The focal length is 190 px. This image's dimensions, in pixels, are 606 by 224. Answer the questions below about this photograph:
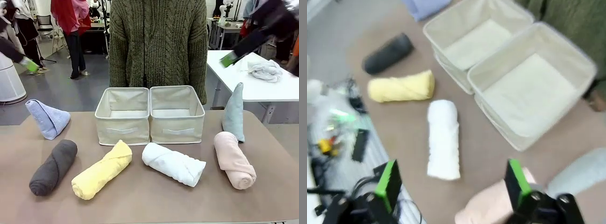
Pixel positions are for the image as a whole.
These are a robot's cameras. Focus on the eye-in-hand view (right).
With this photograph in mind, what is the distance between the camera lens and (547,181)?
466mm

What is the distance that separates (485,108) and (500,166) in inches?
6.51

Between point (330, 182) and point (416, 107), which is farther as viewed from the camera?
point (330, 182)

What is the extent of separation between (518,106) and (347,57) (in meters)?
0.775

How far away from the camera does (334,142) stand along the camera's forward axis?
0.799 meters

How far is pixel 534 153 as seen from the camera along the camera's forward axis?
1.643ft

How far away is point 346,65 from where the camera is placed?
204.1cm

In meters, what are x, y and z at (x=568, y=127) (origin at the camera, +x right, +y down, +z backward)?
(0.326, 0.046, -0.501)

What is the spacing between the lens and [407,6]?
69.5 centimetres

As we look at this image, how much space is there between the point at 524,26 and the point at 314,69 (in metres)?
2.864

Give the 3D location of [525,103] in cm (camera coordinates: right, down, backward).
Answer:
(20.4, -2.5, -55.2)

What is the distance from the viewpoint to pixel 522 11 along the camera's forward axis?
0.511 meters

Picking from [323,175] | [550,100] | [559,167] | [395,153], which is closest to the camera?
[559,167]

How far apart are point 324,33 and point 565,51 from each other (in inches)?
134.04

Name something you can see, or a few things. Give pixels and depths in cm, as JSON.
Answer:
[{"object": "white roll", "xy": [443, 139], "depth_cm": 49.4}]

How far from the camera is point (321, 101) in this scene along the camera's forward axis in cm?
70.2

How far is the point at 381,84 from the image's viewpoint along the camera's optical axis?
598mm

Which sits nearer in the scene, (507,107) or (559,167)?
(559,167)
